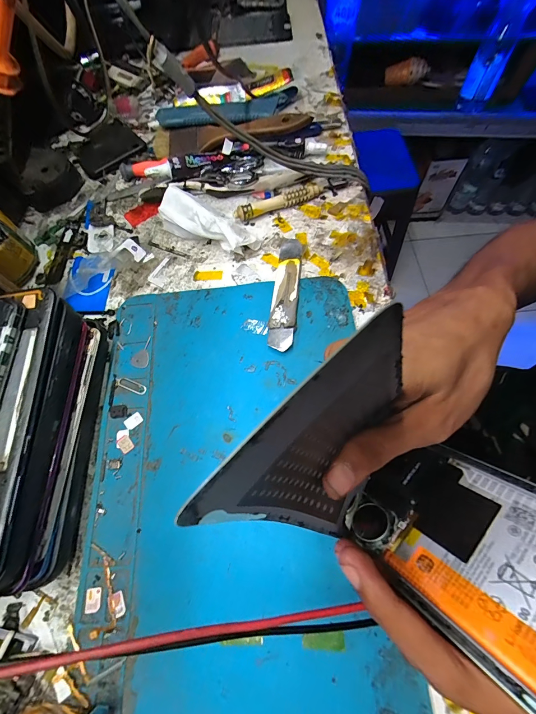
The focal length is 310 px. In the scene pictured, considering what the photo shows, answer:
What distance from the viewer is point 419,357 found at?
140 millimetres

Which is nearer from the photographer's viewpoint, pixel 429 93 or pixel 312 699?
pixel 312 699

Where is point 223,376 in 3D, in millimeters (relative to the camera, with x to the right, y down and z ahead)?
(-34, 16, 243)

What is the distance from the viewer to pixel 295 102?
38.1 centimetres

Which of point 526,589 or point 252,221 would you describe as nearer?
point 526,589

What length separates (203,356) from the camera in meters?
0.25

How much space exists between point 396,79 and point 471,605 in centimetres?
129.4

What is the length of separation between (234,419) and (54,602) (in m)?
0.15

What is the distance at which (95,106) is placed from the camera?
40.6 centimetres

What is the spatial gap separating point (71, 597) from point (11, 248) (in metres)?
0.27

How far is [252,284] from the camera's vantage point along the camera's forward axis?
0.28 m

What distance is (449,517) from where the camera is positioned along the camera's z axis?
0.15 metres

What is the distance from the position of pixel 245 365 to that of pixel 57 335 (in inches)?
4.94

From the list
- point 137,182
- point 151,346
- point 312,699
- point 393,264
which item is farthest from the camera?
point 393,264

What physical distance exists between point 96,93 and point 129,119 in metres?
0.09

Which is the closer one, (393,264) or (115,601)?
(115,601)

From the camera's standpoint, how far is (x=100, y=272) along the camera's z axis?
28.6 centimetres

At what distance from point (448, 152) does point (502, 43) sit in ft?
1.00

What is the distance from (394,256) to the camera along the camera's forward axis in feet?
4.28

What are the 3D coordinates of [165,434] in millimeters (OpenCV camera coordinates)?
(-75, 56, 227)

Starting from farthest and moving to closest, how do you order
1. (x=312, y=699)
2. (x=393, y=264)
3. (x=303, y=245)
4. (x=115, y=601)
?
(x=393, y=264) > (x=303, y=245) > (x=115, y=601) > (x=312, y=699)

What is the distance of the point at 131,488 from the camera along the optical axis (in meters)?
0.21

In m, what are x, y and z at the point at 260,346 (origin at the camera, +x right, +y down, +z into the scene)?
(-0.006, -0.009, 0.250)
